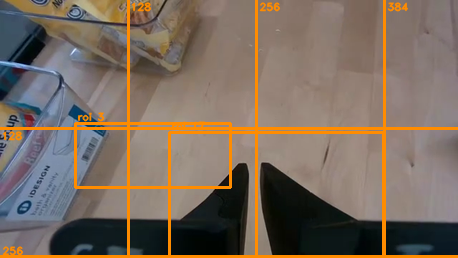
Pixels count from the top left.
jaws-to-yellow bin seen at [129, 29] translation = Left: 128mm / up: 76mm / forward: 191mm
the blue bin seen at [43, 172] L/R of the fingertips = Left
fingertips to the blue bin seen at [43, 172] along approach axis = 81mm
